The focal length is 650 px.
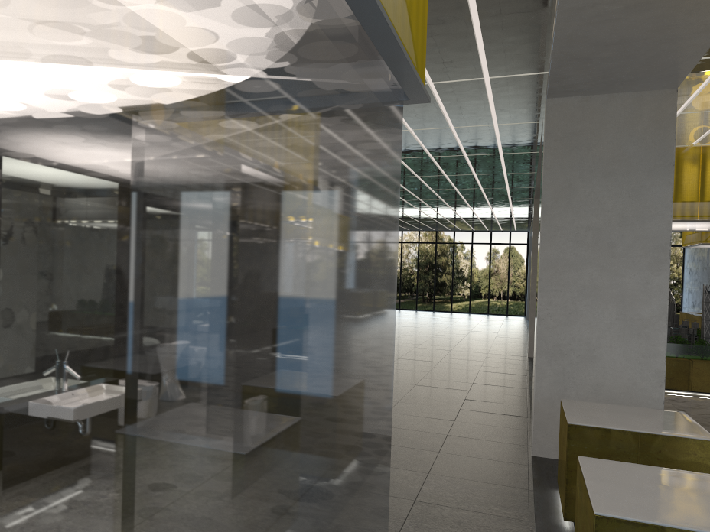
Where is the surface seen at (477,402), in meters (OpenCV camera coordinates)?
(2.50, 2.91, 14.82)

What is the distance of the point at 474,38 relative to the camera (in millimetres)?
9560

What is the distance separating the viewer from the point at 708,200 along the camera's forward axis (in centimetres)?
1762

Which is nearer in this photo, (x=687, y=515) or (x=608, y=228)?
(x=687, y=515)

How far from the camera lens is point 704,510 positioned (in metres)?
5.04

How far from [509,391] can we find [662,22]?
10351 millimetres

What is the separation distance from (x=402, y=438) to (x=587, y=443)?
3.91 m

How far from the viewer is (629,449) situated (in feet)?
24.7

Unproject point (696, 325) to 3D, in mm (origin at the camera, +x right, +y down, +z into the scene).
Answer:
(8822, 1610, 20072)

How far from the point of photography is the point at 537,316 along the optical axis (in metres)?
10.7

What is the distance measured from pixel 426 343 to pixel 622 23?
19.8 metres

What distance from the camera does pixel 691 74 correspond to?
11653 millimetres

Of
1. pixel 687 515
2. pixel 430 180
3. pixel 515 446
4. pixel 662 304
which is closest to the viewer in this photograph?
pixel 687 515

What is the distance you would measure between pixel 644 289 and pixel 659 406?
1643 mm

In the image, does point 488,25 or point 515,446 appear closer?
point 488,25

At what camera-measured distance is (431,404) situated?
1415 centimetres

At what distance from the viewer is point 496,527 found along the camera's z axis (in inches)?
294

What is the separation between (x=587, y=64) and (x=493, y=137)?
7209 millimetres

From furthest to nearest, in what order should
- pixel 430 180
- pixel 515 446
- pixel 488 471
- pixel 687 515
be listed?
pixel 430 180
pixel 515 446
pixel 488 471
pixel 687 515

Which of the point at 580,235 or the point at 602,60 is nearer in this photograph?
the point at 602,60

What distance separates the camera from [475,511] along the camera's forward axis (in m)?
7.90

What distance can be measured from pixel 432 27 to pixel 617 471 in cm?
584

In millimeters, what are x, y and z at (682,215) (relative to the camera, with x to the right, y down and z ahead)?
(7475, -1159, 17735)
